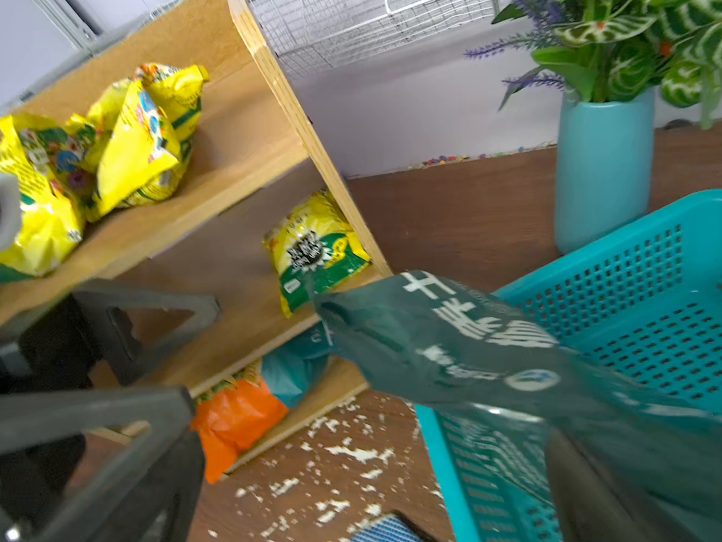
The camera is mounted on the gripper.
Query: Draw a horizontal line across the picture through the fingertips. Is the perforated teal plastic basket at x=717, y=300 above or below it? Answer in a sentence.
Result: In the picture, the perforated teal plastic basket at x=717, y=300 is above the fingertips.
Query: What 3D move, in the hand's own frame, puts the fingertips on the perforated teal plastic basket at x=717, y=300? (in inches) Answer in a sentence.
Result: Using the gripper's own axes, the move from the fingertips to the perforated teal plastic basket at x=717, y=300 is 14 in right, 5 in down and 10 in forward.
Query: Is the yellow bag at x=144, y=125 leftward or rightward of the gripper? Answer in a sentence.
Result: In this image, the yellow bag at x=144, y=125 sits on the gripper's left.
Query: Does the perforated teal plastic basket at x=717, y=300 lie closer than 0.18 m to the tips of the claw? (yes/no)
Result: No.
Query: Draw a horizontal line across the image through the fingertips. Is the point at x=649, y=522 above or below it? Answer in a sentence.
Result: In the image, the point at x=649, y=522 is below the fingertips.
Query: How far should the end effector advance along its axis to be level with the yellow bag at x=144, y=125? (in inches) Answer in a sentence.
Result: In the gripper's forward direction, the gap from the tips to the yellow bag at x=144, y=125 measures 9 in.
